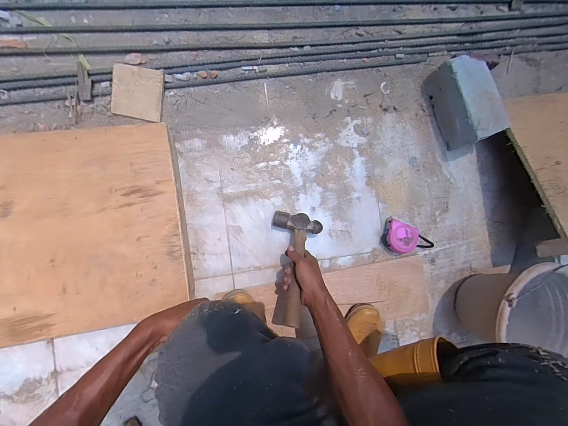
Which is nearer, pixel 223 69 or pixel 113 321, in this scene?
pixel 113 321

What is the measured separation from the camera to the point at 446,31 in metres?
0.72

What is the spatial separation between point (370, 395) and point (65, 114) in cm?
81.5

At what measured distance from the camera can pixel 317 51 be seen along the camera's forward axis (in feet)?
2.13

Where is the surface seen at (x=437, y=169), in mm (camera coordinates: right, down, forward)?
(433, -122, 692)

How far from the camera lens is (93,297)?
0.49 m

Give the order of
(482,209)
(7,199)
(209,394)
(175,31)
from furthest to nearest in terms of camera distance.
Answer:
(482,209), (175,31), (7,199), (209,394)

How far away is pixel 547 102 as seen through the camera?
646 millimetres

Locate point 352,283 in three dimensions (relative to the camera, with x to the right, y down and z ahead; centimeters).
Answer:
(17.3, 17.7, 61.5)

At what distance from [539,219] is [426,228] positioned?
0.24 metres

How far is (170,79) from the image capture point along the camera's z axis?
589 mm

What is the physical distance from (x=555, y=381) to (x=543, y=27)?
105.4cm

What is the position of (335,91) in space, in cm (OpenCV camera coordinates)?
(13.8, -32.5, 65.7)

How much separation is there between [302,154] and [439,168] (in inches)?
15.68

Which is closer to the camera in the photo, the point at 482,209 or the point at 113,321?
the point at 113,321

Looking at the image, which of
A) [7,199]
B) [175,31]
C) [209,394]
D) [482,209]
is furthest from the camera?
[482,209]

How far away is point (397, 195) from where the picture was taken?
66.7cm

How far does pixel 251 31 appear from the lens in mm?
625

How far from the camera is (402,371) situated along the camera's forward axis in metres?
0.41

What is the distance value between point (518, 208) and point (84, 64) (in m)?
1.11

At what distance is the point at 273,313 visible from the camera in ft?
1.93

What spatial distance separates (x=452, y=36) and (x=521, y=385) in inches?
34.14

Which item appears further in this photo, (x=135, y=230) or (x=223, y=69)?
(x=223, y=69)
